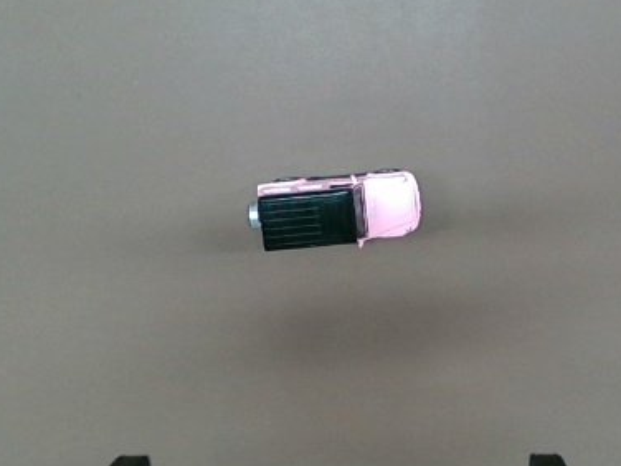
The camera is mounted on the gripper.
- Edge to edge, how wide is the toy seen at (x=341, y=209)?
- 2 inches
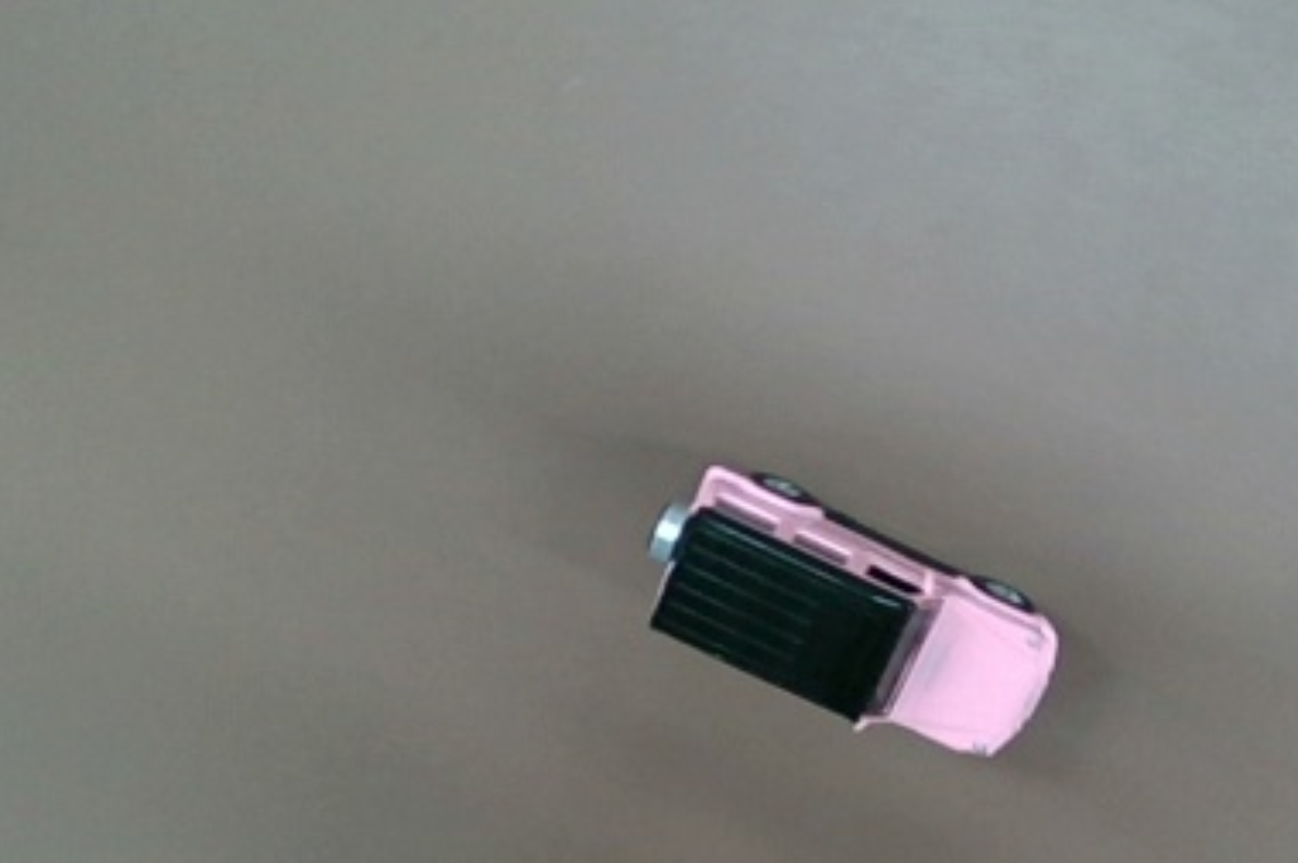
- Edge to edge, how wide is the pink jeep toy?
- 2 inches
